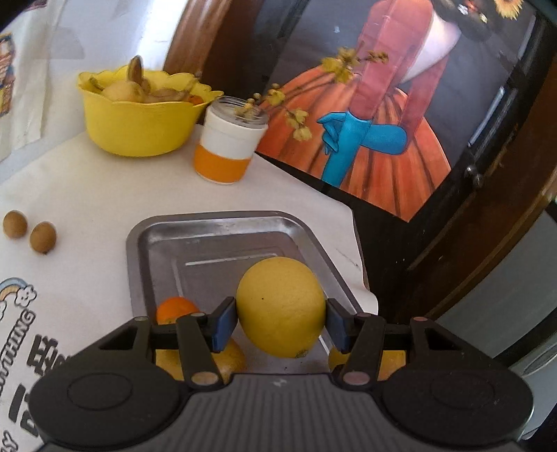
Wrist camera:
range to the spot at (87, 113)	223 mm
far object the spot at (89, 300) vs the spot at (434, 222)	The spot at (434, 222)
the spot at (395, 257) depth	894 mm
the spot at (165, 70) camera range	347 mm
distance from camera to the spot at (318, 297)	131 mm
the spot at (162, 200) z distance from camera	269 mm
